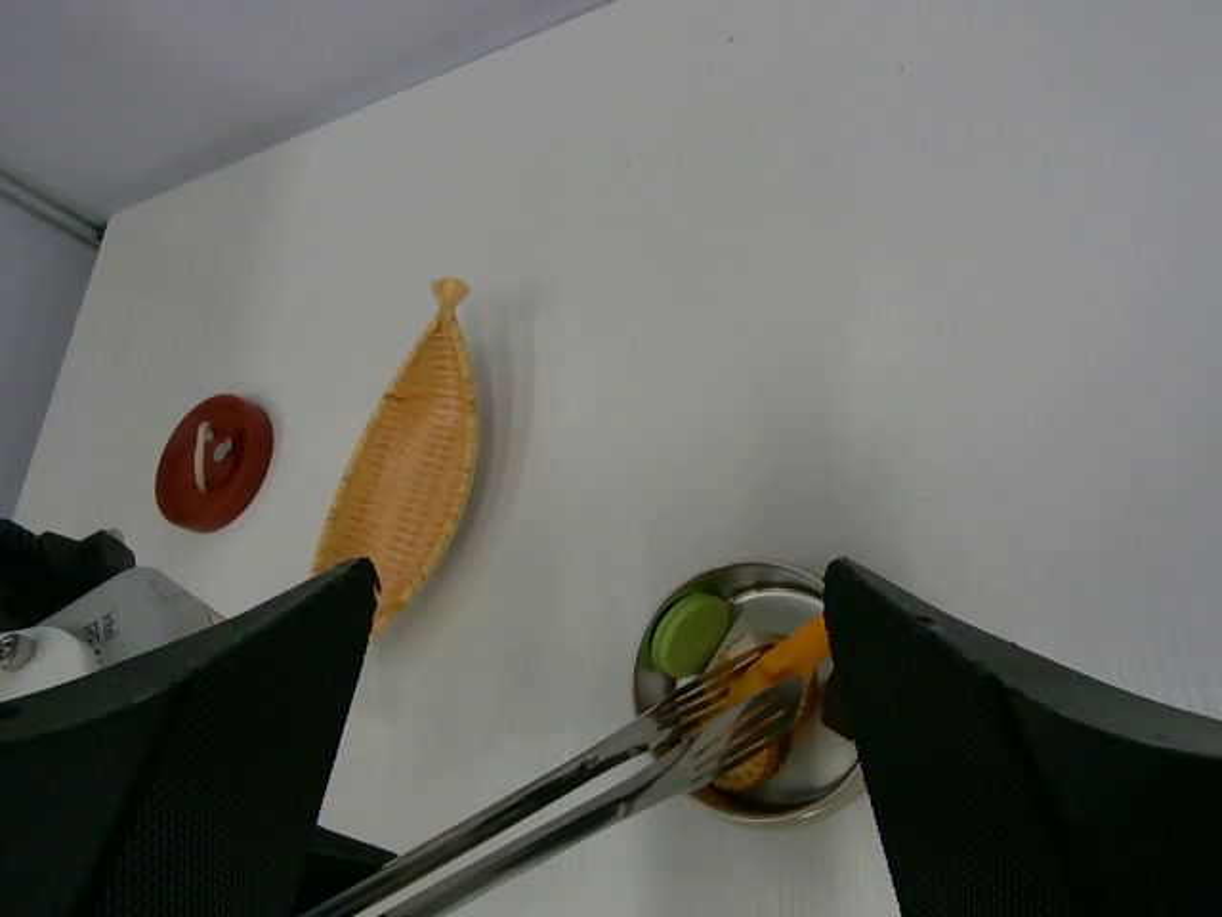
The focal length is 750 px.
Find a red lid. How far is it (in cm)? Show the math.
Location: (218, 449)
Opposite edges: (183, 525), (245, 401)
Size in the image = √((245 - 183)² + (525 - 401)²) = 139 px
True size ≈ 11.1 cm
Depth = focal length · true size / size in the image = 750 · 11.1 / 139 = 59.9 cm
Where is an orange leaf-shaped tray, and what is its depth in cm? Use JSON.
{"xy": [405, 486], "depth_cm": 50.9}
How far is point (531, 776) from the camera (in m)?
0.410
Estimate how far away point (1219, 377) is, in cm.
33.0
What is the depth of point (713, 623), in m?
0.363
